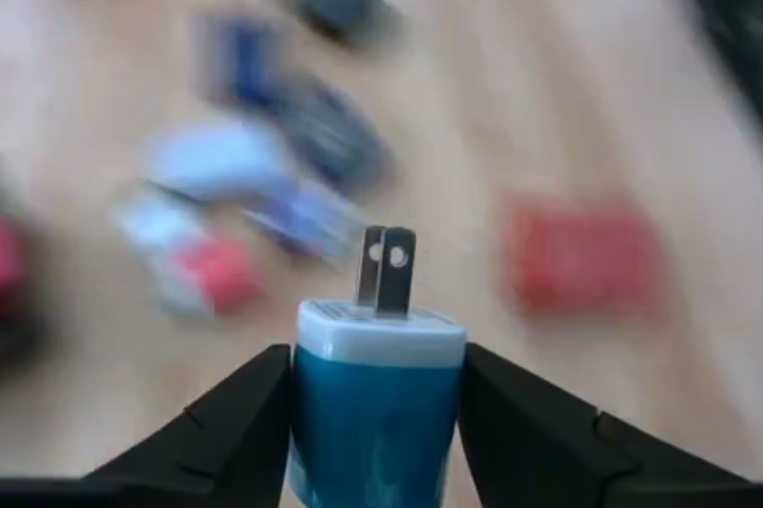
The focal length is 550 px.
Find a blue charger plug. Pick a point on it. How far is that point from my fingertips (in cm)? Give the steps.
Where the fingertips would meet: at (377, 363), depth: about 11.0 cm
Blue charger plug: at (376, 414), depth: about 9.1 cm
Ahead = object depth - fingertip depth = 9.1 - 11.0 = -1.9 cm
Right of the fingertips: about -0.2 cm
Down from the fingertips: about 0.6 cm
Distance = sqrt(ahead^2 + right^2 + down^2) = sqrt((-1.9)^2 + (-0.2)^2 + 0.6^2) = 2.0 cm
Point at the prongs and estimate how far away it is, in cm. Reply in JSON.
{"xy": [388, 272], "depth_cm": 10.0}
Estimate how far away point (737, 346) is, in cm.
23.3
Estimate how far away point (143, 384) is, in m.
0.268
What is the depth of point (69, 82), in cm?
35.8
